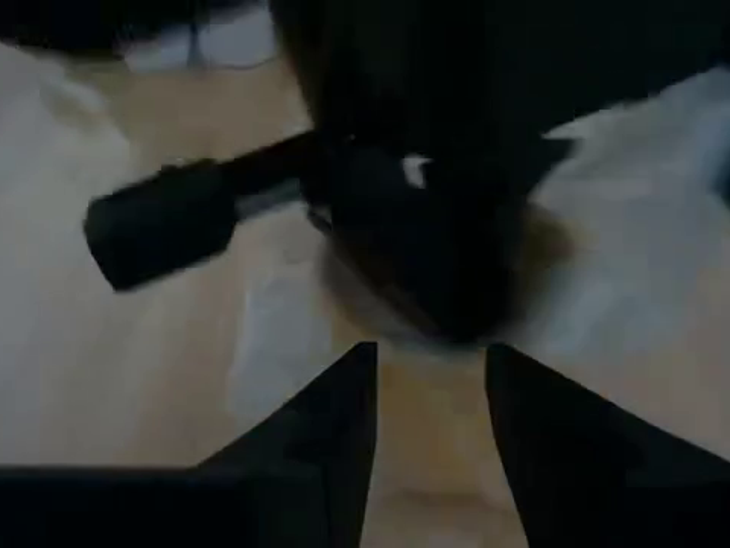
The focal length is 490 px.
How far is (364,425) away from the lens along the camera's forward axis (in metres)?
0.08

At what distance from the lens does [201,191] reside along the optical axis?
120 millimetres

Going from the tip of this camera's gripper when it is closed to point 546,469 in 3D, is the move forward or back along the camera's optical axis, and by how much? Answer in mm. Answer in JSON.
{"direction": "back", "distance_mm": 35}

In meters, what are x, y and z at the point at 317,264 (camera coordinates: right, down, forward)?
(-0.029, -0.006, 0.298)

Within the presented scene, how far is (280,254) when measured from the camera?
0.993 feet

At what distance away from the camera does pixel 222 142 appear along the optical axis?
15.04 inches

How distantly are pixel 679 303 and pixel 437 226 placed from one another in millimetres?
202

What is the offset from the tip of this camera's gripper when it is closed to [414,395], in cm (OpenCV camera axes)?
(1.0, 3.9, 13.2)

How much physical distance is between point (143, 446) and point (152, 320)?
7.2 centimetres

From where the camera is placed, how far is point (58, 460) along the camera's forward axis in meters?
0.22

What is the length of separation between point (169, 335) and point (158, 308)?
2.1 centimetres

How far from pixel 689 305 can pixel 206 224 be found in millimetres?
272

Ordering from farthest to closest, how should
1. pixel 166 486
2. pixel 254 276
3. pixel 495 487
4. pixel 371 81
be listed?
1. pixel 254 276
2. pixel 495 487
3. pixel 371 81
4. pixel 166 486

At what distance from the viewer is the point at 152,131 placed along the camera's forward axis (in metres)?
0.39

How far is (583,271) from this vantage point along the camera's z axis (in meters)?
0.29

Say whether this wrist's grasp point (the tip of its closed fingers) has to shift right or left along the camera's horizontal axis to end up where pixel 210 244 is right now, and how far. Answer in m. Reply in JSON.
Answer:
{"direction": "left", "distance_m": 0.053}

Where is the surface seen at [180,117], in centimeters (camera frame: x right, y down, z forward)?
(-14.9, -12.6, 40.4)

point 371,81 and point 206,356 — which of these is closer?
point 371,81

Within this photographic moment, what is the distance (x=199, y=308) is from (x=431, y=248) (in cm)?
16.6

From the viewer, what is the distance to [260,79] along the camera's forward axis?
446 millimetres

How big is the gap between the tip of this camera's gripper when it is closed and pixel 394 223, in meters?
0.05

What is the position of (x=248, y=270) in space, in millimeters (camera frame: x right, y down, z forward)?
(-69, -2, 294)

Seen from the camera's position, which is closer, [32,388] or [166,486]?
[166,486]

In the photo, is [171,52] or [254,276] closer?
[254,276]

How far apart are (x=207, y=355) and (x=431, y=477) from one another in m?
0.13

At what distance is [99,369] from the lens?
0.25 metres

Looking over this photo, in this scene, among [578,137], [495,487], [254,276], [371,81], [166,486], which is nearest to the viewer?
[166,486]
